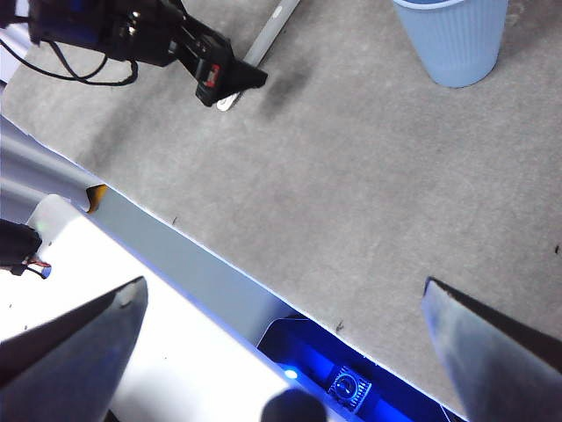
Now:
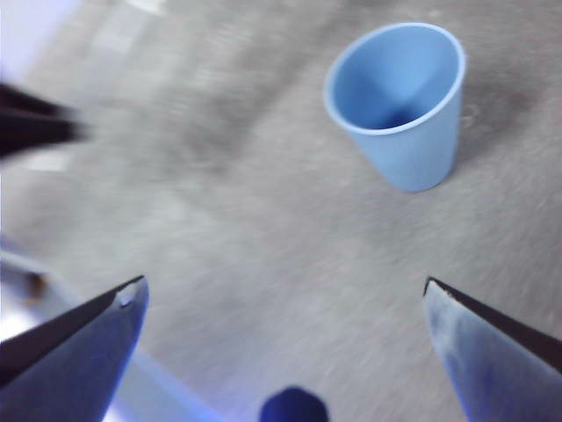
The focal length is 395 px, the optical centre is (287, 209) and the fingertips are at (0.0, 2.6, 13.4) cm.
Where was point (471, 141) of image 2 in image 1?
[515, 39]
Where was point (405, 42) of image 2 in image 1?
out of view
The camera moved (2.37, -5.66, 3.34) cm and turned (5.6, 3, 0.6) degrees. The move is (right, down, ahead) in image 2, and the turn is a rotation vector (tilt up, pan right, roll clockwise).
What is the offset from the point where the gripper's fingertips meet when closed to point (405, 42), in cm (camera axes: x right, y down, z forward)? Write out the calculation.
Same point in image 1: out of view, so can't triangulate
Depth: about 25.8 cm
Right of the camera: about 7.6 cm
Down from the camera: about -10.8 cm
Offset = (right, down, depth) - fingertips = (7.6, -10.8, 25.8) - (0.0, 2.6, 13.4) = (7.6, -13.4, 12.4) cm
Between the fingers? no
